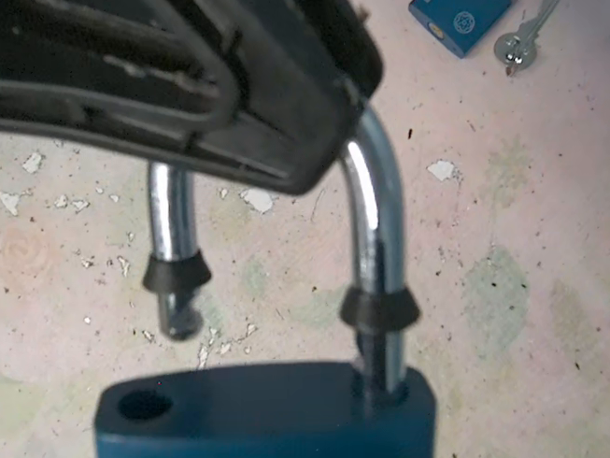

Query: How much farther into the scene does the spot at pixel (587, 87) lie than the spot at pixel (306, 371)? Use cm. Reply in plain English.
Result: About 22.9 cm.
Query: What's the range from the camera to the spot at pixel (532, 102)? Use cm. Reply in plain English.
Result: It's roughly 32.5 cm from the lens.
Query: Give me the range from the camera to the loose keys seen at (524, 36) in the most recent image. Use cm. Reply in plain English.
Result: 32.7 cm from the camera.
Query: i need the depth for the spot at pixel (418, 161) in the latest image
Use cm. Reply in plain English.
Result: The spot at pixel (418, 161) in the latest image sits about 32.7 cm away.
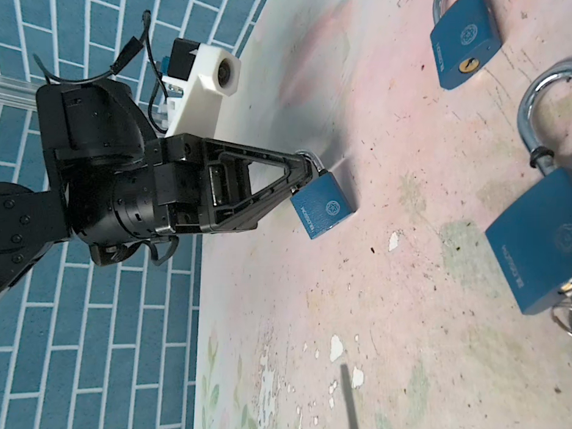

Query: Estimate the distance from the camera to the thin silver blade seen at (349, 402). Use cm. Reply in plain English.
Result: 28.8 cm or so.
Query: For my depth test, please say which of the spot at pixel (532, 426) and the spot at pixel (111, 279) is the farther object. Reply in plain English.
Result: I think the spot at pixel (111, 279).
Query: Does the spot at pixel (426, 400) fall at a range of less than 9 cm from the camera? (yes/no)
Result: No.
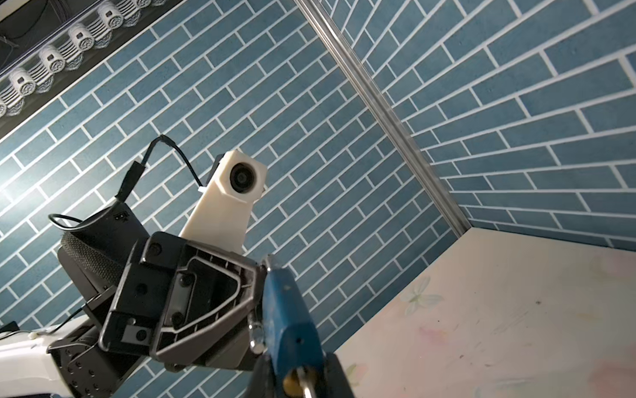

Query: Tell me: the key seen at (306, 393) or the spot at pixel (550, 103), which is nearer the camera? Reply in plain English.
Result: The closer one is the key seen at (306, 393).
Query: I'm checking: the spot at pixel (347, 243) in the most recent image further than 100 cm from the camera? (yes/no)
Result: No.
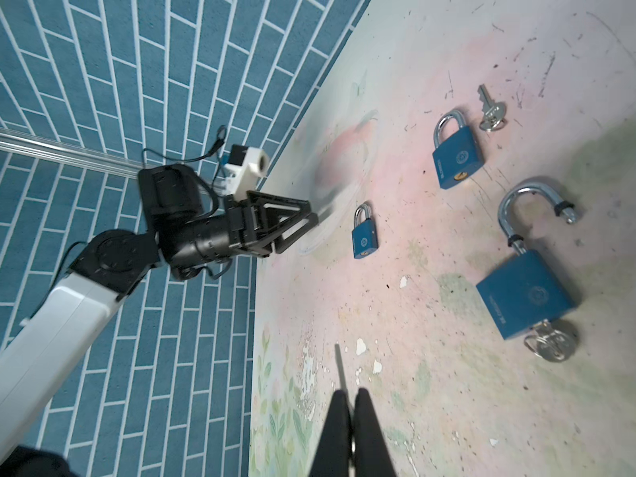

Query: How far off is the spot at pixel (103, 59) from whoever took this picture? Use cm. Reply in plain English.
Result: 52.6 cm or so.
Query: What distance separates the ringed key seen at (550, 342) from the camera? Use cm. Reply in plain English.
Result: Roughly 14.3 cm.
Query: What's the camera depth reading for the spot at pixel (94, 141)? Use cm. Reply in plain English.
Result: I'd estimate 71.4 cm.
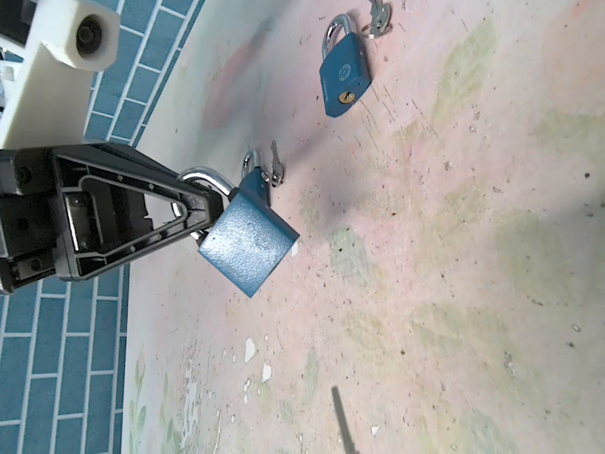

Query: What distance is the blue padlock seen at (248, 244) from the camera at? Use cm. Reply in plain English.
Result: 21.6 cm from the camera.
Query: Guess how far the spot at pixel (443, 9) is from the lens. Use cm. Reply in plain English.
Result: It's roughly 21.8 cm from the lens.
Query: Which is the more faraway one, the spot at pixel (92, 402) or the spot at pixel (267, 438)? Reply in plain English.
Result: The more distant is the spot at pixel (92, 402).
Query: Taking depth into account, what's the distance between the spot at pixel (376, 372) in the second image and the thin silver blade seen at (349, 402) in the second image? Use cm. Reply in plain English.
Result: Around 4.0 cm.
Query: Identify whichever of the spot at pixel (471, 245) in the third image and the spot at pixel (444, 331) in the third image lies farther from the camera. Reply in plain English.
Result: The spot at pixel (471, 245) in the third image is the more distant one.
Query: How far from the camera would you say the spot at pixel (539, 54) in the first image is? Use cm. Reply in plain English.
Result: Its depth is about 32.6 cm.
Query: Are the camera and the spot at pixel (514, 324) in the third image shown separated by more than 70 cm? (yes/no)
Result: No.
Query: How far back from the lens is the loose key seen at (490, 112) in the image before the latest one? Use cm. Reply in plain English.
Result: Looks like 20.6 cm.
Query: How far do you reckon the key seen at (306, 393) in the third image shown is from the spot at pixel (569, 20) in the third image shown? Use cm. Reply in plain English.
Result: Straight line: 43.9 cm.
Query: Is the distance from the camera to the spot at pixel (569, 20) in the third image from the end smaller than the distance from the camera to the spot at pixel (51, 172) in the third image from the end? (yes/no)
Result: Yes.
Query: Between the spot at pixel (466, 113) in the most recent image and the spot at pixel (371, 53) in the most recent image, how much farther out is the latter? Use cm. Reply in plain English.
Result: The spot at pixel (371, 53) in the most recent image is farther by 7.2 cm.
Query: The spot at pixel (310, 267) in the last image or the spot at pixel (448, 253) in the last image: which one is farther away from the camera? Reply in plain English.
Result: The spot at pixel (310, 267) in the last image is deeper.
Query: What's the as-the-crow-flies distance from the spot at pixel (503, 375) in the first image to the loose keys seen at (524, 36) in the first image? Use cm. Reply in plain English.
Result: About 15.8 cm.
